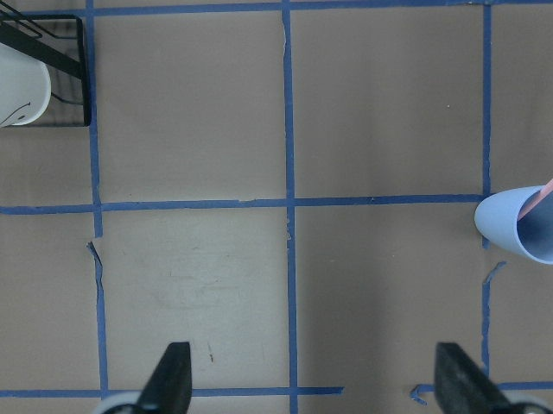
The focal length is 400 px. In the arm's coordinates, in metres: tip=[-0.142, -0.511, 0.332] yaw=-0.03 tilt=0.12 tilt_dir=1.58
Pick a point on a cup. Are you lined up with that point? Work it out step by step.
Cup: pixel (527, 236)
Going straight down, the gripper lands at: (292, 255)
Offset right in the image ≈ 0.275 m
Offset up in the image ≈ 0.020 m
Image right, in the arm's axes = (cos(yaw), sin(yaw)) = (cos(-0.03), sin(-0.03)) = (1.000, -0.030)
Image up, in the arm's axes = (-sin(yaw), cos(yaw)) = (0.030, 1.000)
Move = offset right × image right + offset up × image up = 0.275 × (1.000, -0.030) + 0.020 × (0.030, 1.000) = (0.276, 0.012) m
Target = tip + move = (-0.142, -0.511) + (0.276, 0.012) = (0.134, -0.499) m
Distance to move = √(0.276² + 0.012²) = 0.276 m
Lined up (within 0.02 m)? 0.276 ≥ 0.02, so no
